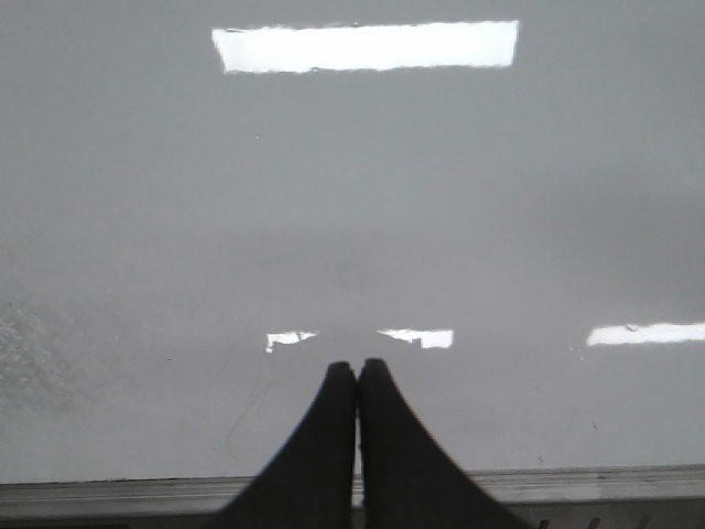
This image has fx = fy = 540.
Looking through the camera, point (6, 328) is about 32.2 centimetres away.
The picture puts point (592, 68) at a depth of 33.5 centimetres.
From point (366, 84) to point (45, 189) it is 20.4 centimetres.
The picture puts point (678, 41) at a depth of 33.6 centimetres.
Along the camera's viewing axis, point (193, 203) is 32.8 centimetres out.
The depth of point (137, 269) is 32.5 centimetres.
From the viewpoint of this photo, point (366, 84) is 33.3 centimetres away.
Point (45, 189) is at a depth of 32.7 centimetres.
